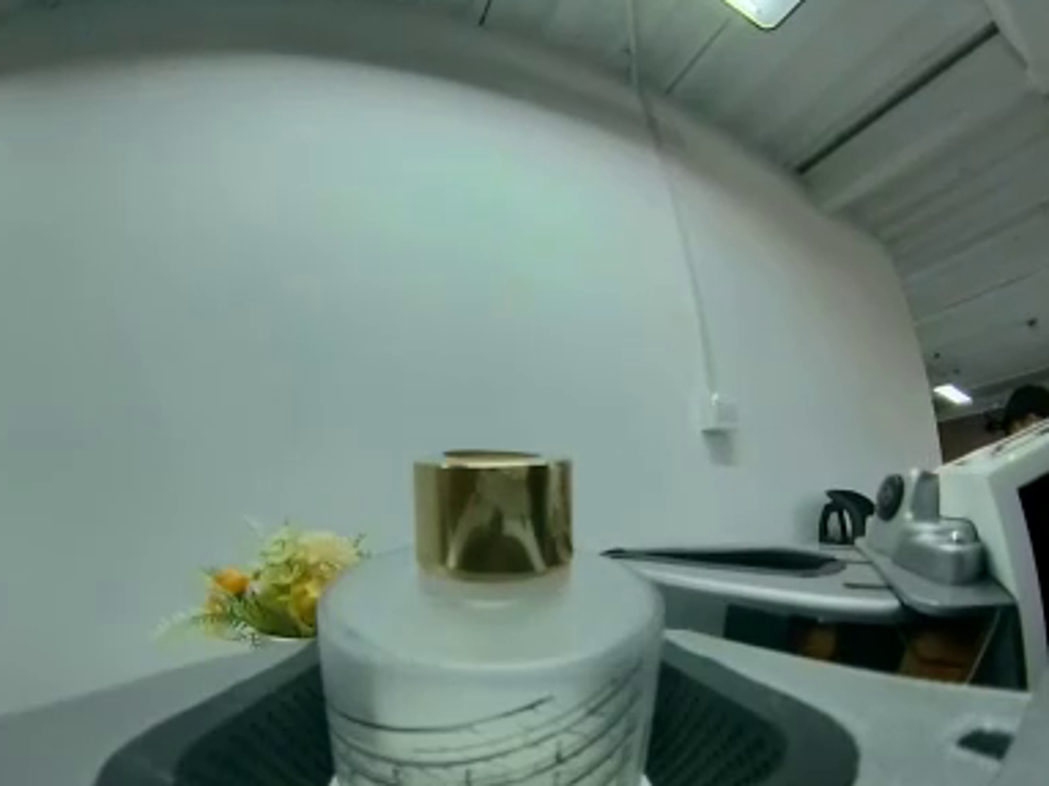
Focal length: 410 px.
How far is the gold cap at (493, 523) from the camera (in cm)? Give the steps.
Actual size ≈ 2.1 cm
Edges: (493, 453), (493, 579)
Size in the image = 579 − 453 = 126 px
Distance = focal length × actual size / size in the image = 410 × 2.1 / 126 = 6.8 cm
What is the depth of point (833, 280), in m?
1.243
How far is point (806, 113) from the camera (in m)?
1.159
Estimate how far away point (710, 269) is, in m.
0.982
